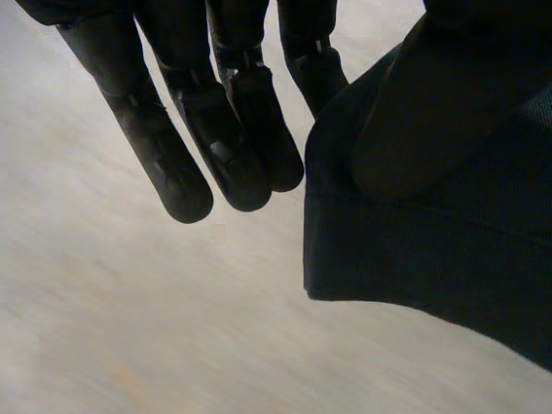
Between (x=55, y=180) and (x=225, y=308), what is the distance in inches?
14.84

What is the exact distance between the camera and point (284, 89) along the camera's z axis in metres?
0.669

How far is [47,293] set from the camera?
22.21 inches

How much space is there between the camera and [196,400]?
18.39 inches

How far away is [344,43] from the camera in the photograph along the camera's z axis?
683 mm

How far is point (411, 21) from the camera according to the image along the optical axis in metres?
0.679

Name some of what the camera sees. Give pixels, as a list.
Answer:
- dark garment (463, 268)

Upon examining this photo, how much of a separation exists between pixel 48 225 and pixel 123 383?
0.285m

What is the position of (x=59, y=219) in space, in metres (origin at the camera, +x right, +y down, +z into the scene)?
(-0.343, 0.020, 0.616)

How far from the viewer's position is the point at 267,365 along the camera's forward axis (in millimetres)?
470

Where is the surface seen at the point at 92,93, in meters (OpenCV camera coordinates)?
(-0.343, -0.213, 0.725)

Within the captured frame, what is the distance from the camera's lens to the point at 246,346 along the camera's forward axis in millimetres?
485

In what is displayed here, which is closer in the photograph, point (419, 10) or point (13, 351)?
point (13, 351)

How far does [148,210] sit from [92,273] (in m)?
0.121

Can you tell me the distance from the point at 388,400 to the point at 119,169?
20.68 inches

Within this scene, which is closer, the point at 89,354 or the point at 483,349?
the point at 483,349

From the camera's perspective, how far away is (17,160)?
2.239 ft
